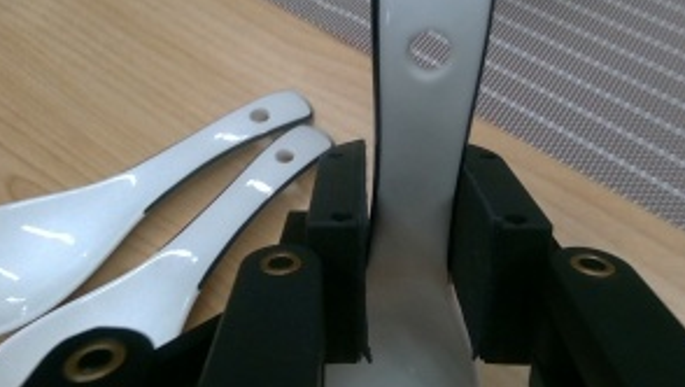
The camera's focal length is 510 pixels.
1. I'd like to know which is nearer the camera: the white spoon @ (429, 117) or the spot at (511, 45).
white spoon @ (429, 117)
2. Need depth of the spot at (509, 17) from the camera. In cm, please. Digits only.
21.1
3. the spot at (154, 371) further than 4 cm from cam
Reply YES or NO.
YES.
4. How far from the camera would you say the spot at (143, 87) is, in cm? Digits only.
20.1
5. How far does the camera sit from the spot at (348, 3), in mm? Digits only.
218
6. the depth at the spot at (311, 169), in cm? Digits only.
18.0
